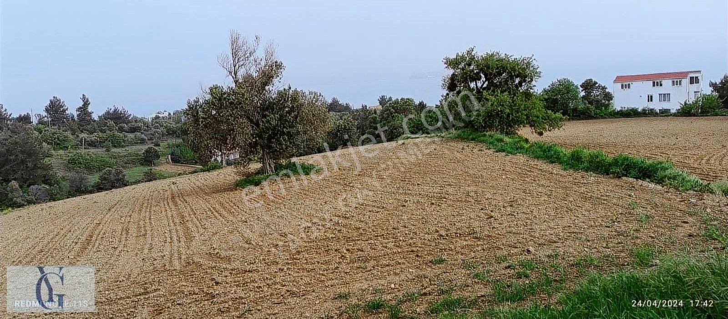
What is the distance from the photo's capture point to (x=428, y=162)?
38.2 ft

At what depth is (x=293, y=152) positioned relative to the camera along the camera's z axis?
11.2 meters

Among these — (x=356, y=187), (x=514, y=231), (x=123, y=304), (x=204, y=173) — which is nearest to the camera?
(x=123, y=304)

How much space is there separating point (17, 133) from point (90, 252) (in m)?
19.5

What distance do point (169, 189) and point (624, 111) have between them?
110 feet

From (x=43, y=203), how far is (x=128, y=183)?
5240mm

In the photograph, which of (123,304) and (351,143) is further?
(351,143)

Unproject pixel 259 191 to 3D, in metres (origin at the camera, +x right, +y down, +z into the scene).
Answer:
(-2.45, 0.75, 10.15)

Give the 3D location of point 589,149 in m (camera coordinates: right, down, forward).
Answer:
(7.56, -0.34, 14.49)

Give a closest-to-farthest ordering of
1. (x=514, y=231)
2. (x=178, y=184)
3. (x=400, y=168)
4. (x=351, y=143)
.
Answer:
(x=514, y=231) < (x=400, y=168) < (x=178, y=184) < (x=351, y=143)

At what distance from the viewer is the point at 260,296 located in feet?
13.4

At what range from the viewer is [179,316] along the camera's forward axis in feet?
12.7

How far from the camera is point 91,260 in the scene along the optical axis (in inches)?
238

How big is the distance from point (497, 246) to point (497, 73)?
44.6 feet

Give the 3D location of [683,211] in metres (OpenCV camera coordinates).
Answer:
(3.95, 0.64, 5.35)

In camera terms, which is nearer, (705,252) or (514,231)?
(705,252)

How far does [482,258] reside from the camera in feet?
14.1

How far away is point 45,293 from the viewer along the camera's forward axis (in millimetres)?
4984

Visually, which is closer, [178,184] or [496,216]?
[496,216]

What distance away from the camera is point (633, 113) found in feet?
109

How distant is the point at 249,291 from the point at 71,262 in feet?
11.4

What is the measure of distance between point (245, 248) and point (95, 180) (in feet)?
57.8

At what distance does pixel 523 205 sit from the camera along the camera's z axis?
645 centimetres
